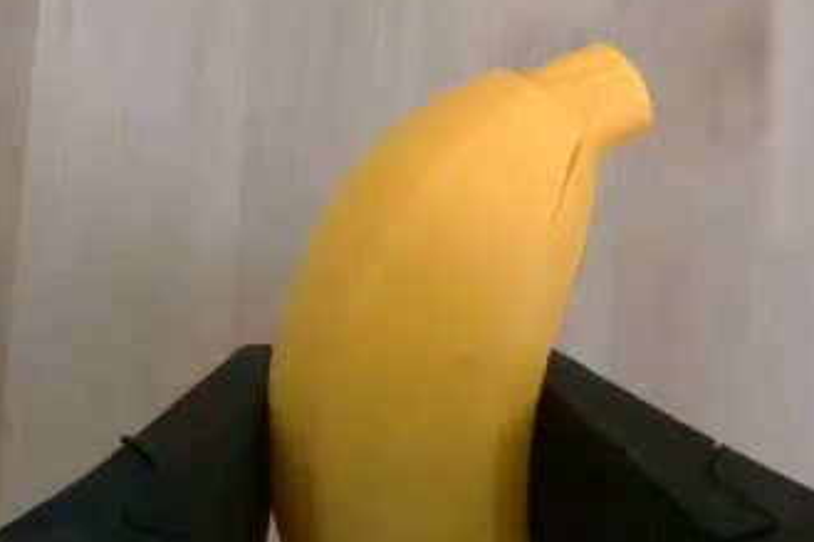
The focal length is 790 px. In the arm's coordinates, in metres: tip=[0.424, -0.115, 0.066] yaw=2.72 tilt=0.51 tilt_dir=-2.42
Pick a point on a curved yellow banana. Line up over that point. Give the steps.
Curved yellow banana: pixel (439, 320)
Going straight down, the gripper lands at: (388, 368)
Offset right in the image ≈ -0.002 m
Offset up in the image ≈ 0.007 m
Image right, in the arm's axes = (cos(yaw), sin(yaw)) = (cos(2.72), sin(2.72)) = (-0.912, 0.409)
Image up, in the arm's axes = (-sin(yaw), cos(yaw)) = (-0.409, -0.912)
Move = offset right × image right + offset up × image up = -0.002 × (-0.912, 0.409) + 0.007 × (-0.409, -0.912) = (-0.001, -0.007) m
Target = tip + move = (0.424, -0.115) + (-0.001, -0.007) = (0.423, -0.122) m
Distance to move = √((-0.001)² + (-0.007)²) = 0.007 m
Lined up already (within 0.02 m)? 0.007 < 0.02, so yes
